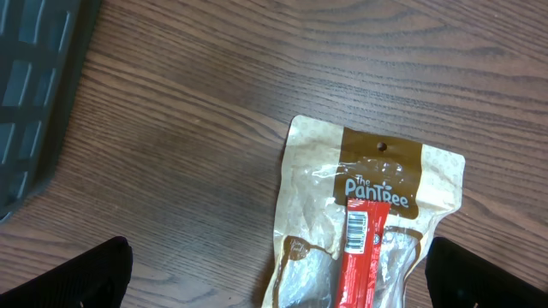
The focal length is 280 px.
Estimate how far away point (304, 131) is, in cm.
23.1
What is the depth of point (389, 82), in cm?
23.1
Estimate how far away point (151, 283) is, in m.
0.249
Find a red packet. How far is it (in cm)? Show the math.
Pixel: (366, 212)
Edges: (344, 252), (378, 256)
Span in the image = √((378 - 344)² + (256 - 252)²) = 34 px
True span ≈ 2.7 cm
Depth = focal length × true span / span in the image = 280 × 2.7 / 34 = 22.2 cm
